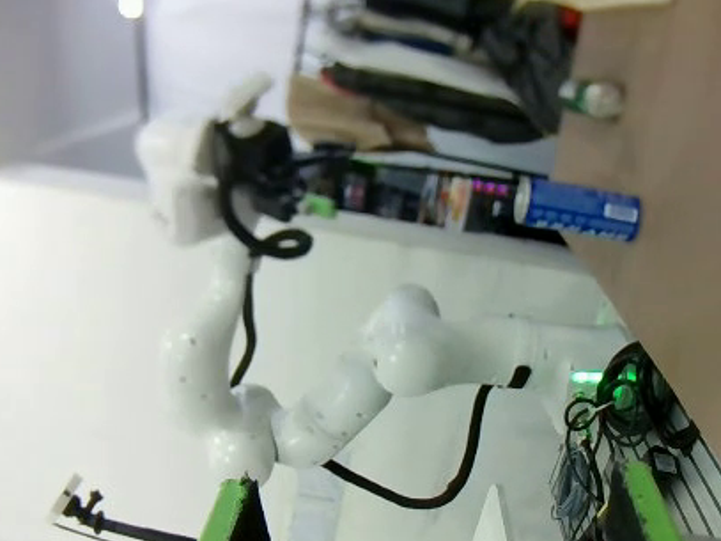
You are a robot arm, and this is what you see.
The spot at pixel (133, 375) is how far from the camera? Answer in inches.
~71.8 inches
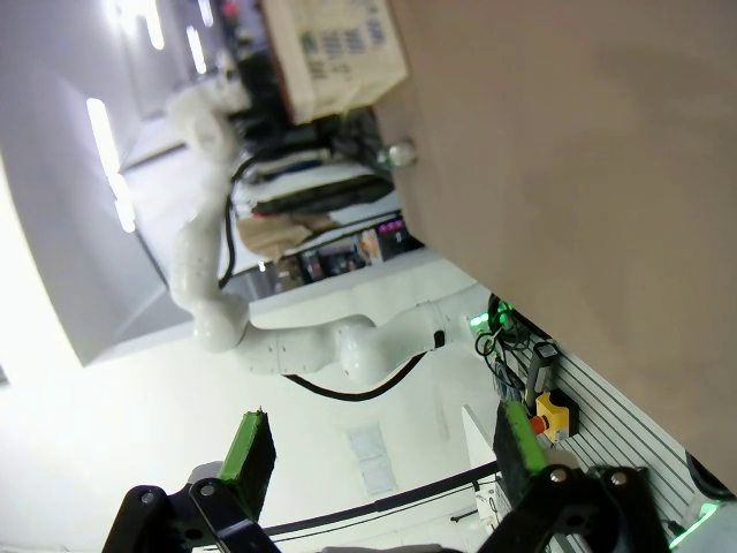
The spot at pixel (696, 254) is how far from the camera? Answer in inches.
~8.0 inches
